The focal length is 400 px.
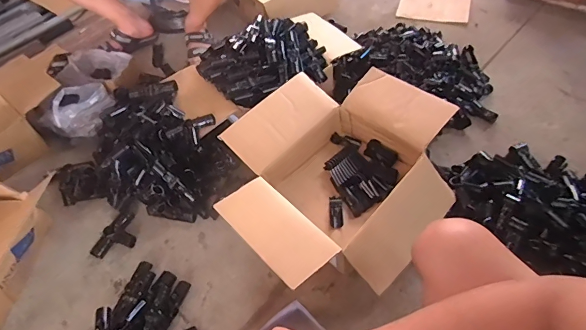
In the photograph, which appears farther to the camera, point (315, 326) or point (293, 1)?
point (293, 1)

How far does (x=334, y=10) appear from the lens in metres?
1.53

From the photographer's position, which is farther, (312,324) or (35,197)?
(35,197)

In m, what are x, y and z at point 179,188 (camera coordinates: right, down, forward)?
(-0.284, 0.059, 1.001)

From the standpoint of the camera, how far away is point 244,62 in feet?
3.51

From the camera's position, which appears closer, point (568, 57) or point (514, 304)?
point (514, 304)

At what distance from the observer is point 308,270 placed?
2.554ft

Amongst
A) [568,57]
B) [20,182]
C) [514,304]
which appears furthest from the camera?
[568,57]

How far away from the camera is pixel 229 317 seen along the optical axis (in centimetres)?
89.1

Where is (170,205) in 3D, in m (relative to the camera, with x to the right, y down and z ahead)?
(-0.301, 0.098, 0.987)

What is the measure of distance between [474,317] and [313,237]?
41.7 centimetres

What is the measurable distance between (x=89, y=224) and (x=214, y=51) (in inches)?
22.27

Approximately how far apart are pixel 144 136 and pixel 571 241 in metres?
1.02

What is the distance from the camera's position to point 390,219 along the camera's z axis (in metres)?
0.87

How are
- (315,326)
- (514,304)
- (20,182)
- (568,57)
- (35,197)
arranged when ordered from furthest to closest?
(568,57) → (20,182) → (35,197) → (315,326) → (514,304)

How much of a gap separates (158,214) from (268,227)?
0.33m

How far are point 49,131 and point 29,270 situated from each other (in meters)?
0.44

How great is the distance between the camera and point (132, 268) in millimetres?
957

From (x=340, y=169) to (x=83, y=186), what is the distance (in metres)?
0.67

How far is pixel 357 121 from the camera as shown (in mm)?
1058

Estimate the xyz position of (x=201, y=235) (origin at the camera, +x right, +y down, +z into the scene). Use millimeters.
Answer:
(-226, 173, 996)

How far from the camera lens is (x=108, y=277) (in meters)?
0.95

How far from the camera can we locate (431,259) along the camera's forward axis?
20.51 inches
